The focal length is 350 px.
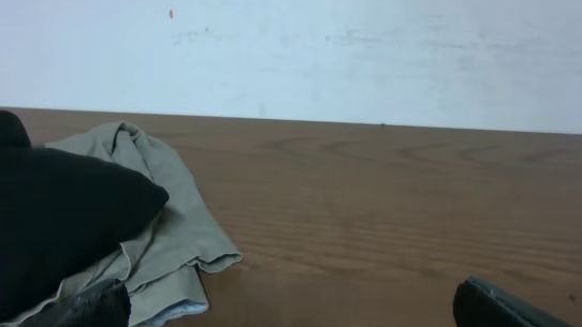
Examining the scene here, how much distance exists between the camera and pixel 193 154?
49.6cm

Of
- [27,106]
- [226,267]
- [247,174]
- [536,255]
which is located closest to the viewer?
[226,267]

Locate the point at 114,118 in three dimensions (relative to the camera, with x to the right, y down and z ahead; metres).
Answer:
(-0.304, -0.078, 0.603)

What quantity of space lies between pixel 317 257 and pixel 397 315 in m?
0.088

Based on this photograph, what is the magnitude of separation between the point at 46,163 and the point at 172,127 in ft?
0.962

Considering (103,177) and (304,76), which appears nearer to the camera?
(103,177)

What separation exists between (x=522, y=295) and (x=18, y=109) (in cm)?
78.5

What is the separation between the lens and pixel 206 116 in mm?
619

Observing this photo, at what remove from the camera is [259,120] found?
0.613 metres

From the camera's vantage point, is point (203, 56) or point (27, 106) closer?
point (203, 56)

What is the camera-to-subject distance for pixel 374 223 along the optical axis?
0.379 m

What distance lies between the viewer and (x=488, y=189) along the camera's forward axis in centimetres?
44.8

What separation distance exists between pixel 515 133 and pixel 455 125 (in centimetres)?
10.6

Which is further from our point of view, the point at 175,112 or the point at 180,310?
the point at 175,112

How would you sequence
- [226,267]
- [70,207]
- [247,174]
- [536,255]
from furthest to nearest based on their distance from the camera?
1. [247,174]
2. [536,255]
3. [226,267]
4. [70,207]

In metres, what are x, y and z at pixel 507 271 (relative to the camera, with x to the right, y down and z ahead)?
(0.206, 0.103, 0.324)

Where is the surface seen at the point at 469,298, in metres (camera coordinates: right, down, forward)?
(0.046, 0.035, 0.088)

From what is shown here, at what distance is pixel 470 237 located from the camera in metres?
0.365

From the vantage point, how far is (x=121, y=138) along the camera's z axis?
409 millimetres

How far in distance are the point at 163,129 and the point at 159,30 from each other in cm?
15.6

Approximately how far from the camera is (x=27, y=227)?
0.249 metres

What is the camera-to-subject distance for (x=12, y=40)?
22.85 inches

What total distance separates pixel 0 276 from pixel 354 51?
1.673 feet
